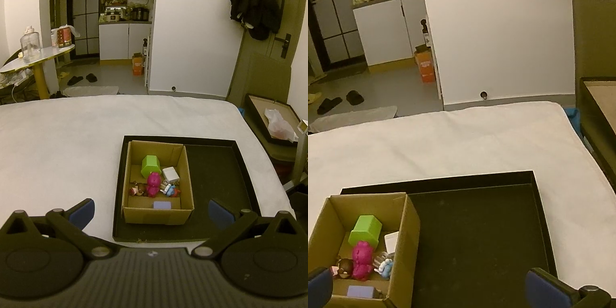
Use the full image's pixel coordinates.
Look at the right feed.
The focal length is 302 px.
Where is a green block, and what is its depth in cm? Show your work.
Position in the image: (365, 229)
Edges: (352, 229), (379, 234)
Apparent span = √((379 - 352)² + (234 - 229)²) = 27 px
Actual span ≈ 4.5 cm
Distance from the camera = focal length · actual span / apparent span = 302 · 4.5 / 27 = 50.3 cm
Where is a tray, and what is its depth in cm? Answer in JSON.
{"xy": [480, 238], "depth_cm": 49.4}
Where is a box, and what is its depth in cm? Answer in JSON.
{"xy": [410, 238], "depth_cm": 44.6}
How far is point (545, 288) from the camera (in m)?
0.10
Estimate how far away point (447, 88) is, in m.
1.69
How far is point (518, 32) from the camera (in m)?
1.41
